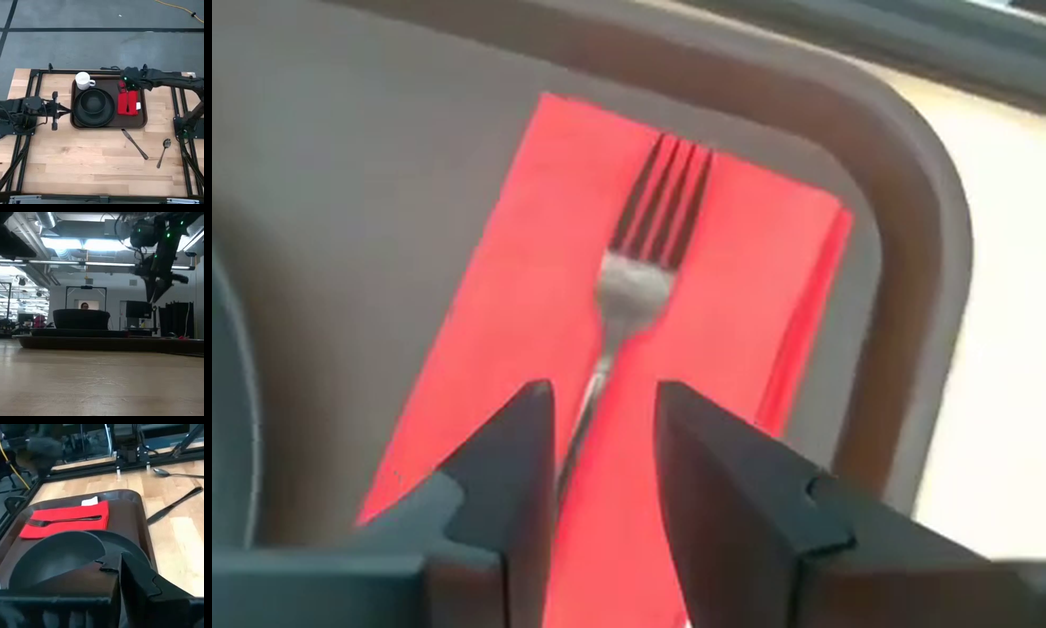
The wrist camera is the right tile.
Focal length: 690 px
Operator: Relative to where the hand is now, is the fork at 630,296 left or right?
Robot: right
